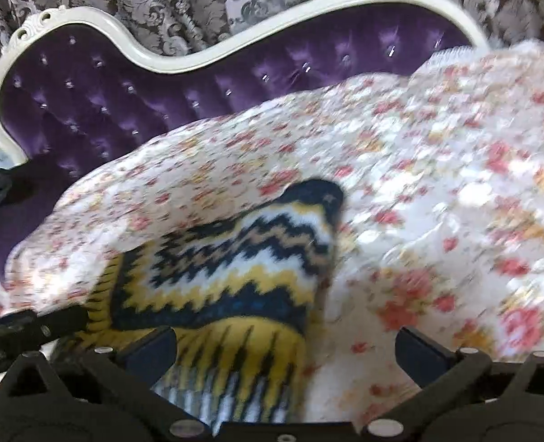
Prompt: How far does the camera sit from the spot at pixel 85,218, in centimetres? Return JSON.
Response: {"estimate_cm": 55.6}

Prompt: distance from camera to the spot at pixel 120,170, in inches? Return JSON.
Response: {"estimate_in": 26.7}

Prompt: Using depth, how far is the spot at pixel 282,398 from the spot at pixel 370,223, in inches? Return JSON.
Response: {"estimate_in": 6.9}

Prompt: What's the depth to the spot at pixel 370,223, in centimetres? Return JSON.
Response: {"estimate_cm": 27.4}

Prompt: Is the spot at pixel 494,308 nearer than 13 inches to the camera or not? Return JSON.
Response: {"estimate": true}

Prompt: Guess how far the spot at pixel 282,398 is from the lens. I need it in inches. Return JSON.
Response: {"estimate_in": 5.4}

